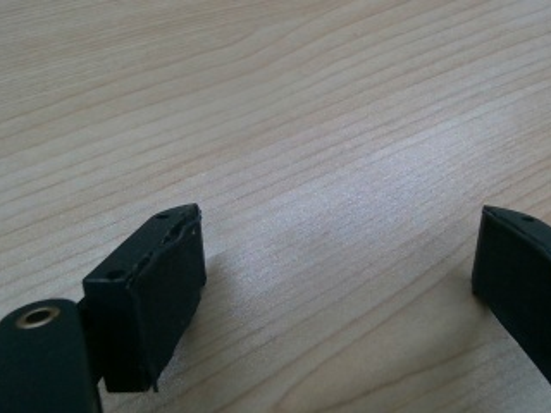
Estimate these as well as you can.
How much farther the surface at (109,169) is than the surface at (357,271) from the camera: 0.9 in.
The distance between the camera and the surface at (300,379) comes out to 3.7 in.
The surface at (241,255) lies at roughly 4.3 in from the camera.
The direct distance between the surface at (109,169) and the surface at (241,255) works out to 2.2 in.
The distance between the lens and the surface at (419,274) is 4.1 in.
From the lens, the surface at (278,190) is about 4.7 in away.
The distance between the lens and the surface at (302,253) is 4.3 in.
